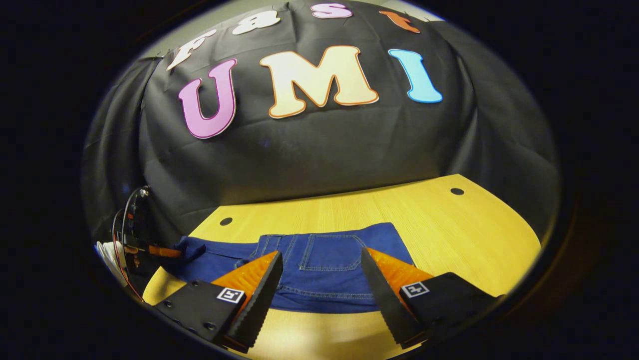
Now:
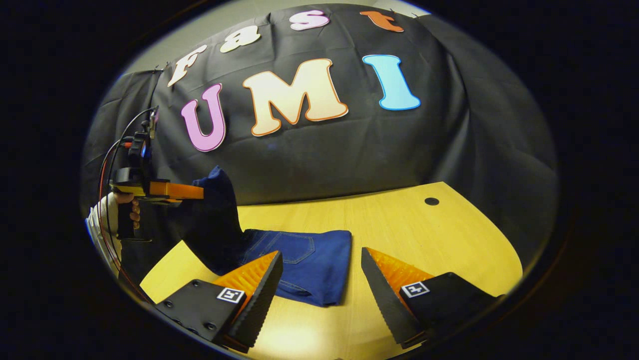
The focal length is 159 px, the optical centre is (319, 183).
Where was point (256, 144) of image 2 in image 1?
[272, 129]
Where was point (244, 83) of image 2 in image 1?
[262, 61]
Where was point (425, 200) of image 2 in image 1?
[451, 190]
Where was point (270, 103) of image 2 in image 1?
[294, 82]
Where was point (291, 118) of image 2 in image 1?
[318, 100]
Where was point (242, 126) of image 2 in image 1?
[257, 107]
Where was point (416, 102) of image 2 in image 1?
[439, 96]
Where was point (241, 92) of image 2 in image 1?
[257, 71]
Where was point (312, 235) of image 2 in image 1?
[354, 233]
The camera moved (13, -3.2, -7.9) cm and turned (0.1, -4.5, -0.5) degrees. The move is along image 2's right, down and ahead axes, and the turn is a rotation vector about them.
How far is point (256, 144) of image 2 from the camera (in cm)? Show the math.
Same point in image 1: (272, 129)
Lens distortion: too large to triangulate
Depth ≈ 55.4 cm
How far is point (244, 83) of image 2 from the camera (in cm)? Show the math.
Same point in image 1: (262, 61)
Lens distortion: too large to triangulate
Depth ≈ 45.4 cm
